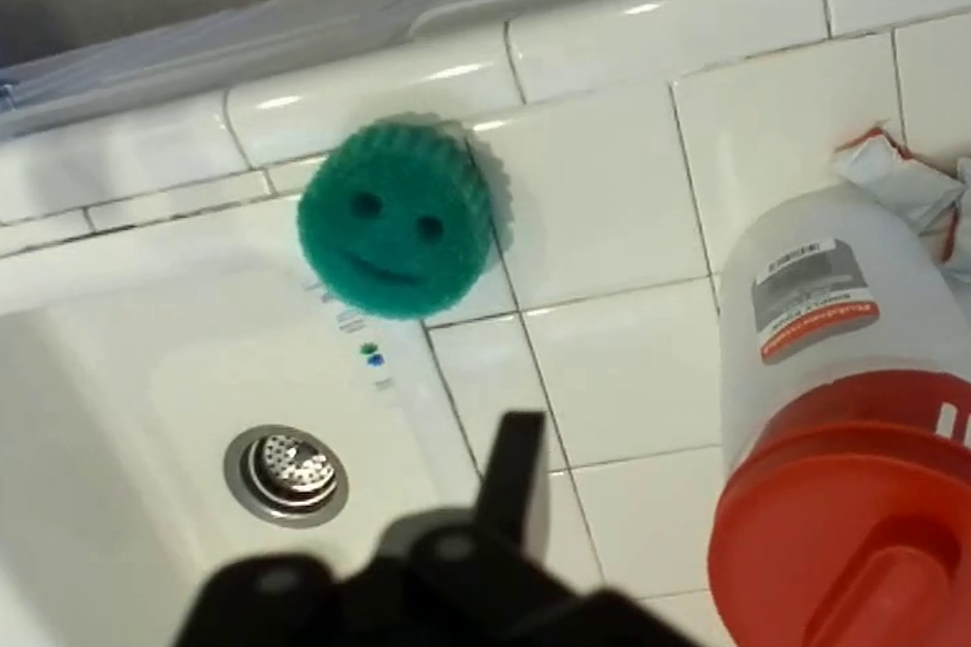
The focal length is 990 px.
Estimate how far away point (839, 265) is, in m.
0.425
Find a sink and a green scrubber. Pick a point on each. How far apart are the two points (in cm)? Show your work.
Sink: pixel (38, 459), depth: about 78.6 cm
Green scrubber: pixel (396, 218), depth: about 49.7 cm
Difference across the image: about 38.7 cm
Depth difference = 78.6 - 49.7 = 28.9 cm
Straight-line distance = sqrt(difference across the image^2 + depth difference^2) = sqrt(38.7^2 + 28.9^2) = 48.3 cm
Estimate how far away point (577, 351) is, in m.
0.571
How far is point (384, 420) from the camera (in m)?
0.831
